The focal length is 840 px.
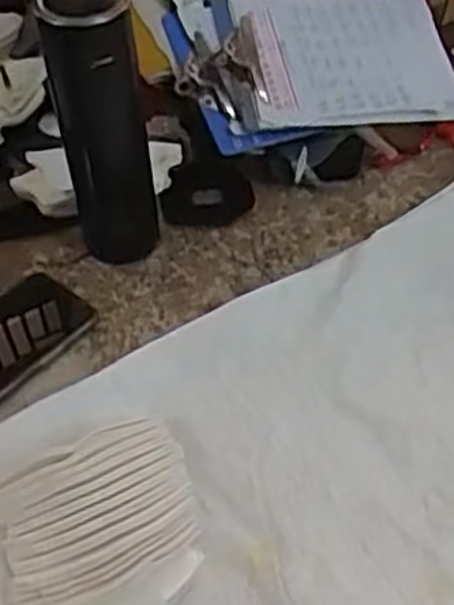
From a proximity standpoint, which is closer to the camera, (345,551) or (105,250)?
(345,551)

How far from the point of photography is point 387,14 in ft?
2.762

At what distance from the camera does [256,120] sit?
0.757m

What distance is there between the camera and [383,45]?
2.699ft

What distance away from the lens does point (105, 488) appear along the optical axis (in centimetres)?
54.6

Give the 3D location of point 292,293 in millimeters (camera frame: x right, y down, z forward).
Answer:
(52, -7, 654)

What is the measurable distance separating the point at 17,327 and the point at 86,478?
0.175m

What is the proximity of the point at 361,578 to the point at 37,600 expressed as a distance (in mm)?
202

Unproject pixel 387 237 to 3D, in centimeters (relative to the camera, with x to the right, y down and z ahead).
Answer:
(13.8, -5.5, 71.0)

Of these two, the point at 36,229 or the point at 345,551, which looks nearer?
the point at 345,551

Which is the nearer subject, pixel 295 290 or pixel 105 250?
pixel 295 290

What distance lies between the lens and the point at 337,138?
2.532ft

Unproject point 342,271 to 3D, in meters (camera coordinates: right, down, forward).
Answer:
(0.095, -0.025, 0.680)

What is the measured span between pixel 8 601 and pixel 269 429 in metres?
0.202

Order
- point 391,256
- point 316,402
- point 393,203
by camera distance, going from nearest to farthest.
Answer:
point 316,402, point 391,256, point 393,203

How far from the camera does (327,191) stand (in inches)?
30.22

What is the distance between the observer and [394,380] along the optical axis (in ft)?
2.021

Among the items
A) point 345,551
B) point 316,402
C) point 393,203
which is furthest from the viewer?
point 393,203

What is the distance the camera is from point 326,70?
0.794m

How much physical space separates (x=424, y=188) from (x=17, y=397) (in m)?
0.409

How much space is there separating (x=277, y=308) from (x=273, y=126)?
200 mm

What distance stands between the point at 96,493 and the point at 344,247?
1.006ft

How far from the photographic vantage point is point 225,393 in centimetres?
61.0
